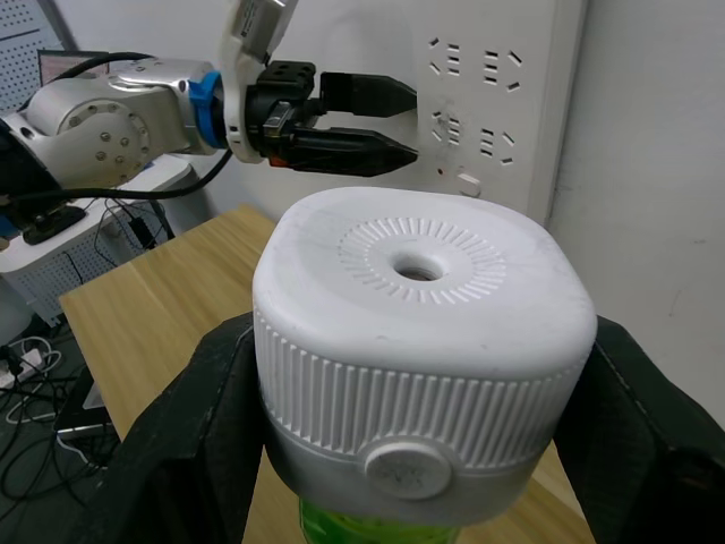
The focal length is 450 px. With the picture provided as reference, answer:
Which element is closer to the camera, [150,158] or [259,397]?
[259,397]

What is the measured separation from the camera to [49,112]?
0.25 metres

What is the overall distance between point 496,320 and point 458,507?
0.03 meters

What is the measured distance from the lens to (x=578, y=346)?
6.4 cm

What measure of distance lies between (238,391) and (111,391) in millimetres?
486

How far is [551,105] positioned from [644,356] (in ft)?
0.53

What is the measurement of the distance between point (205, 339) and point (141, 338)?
0.51 metres

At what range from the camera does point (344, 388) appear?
6.1 cm

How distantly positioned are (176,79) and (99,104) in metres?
0.05

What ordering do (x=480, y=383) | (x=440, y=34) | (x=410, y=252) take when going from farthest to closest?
1. (x=440, y=34)
2. (x=410, y=252)
3. (x=480, y=383)

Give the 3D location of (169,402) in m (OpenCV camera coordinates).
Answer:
(-0.028, 0.019, 0.063)

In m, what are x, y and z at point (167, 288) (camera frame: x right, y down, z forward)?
(-0.261, 0.018, 0.583)

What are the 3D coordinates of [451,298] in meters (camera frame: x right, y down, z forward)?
(0.014, 0.004, 0.069)

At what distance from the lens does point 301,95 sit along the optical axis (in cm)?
26.8

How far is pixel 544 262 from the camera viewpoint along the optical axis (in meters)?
0.08

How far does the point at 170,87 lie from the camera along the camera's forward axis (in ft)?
0.90

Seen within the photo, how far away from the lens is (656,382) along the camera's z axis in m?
0.07

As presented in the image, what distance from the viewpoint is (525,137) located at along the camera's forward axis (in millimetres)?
216

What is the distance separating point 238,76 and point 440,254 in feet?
0.73

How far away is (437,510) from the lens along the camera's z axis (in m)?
0.07

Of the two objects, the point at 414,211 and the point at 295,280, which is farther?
the point at 414,211

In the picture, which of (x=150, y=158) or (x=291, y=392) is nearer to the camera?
(x=291, y=392)

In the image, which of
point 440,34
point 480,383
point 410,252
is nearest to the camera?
point 480,383
